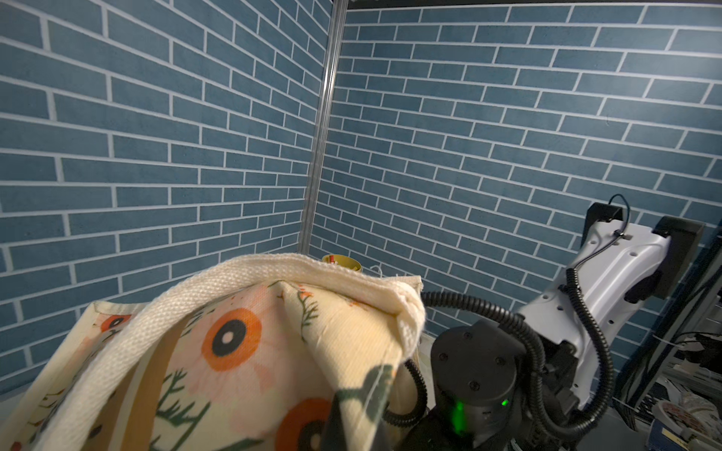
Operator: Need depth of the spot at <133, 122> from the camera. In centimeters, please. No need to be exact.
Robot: About 44 cm.
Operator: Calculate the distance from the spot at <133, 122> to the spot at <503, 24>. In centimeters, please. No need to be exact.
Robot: About 84 cm.
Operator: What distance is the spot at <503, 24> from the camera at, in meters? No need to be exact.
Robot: About 0.63 m.
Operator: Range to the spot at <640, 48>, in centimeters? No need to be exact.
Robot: About 54 cm.
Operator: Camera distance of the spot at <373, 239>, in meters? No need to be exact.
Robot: About 0.88 m.
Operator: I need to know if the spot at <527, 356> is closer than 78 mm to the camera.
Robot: Nope.
